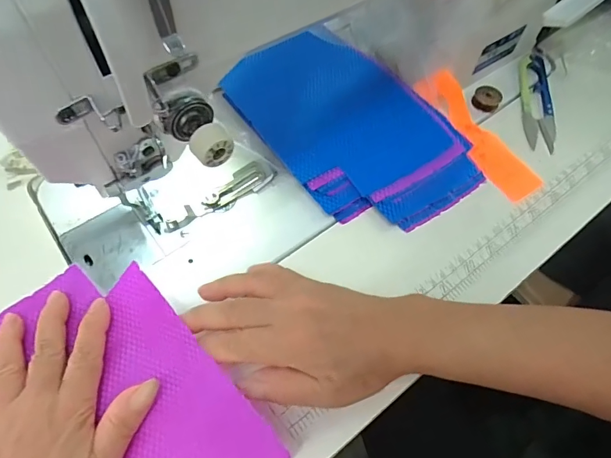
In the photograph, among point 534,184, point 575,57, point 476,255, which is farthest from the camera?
point 575,57

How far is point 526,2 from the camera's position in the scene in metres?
0.361

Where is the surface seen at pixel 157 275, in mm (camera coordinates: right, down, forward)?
(-105, 33, 300)

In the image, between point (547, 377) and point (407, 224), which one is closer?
point (547, 377)

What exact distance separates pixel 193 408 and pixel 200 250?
11.7 centimetres

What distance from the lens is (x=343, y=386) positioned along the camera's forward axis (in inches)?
9.04

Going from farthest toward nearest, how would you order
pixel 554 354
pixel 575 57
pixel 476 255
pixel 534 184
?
pixel 575 57 → pixel 534 184 → pixel 476 255 → pixel 554 354

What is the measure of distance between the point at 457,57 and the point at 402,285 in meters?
0.203

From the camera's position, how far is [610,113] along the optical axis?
1.297ft

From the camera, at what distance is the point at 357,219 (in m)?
0.331

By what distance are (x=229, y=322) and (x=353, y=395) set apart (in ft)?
0.266

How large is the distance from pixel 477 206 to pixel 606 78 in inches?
8.78

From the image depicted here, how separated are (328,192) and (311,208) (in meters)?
0.019

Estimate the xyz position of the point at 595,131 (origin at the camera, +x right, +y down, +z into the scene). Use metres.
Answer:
(0.258, -0.087, 0.375)

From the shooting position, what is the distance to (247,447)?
226 millimetres

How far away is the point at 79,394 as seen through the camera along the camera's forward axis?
239mm

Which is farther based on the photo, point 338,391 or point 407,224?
point 407,224

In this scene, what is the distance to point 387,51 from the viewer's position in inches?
14.94

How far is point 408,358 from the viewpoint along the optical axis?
0.787 feet

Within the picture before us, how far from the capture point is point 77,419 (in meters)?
0.231

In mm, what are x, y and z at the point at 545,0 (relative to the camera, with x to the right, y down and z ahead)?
(215, -205, 378)

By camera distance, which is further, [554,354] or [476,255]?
[476,255]

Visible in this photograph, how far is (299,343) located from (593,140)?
31.8 cm
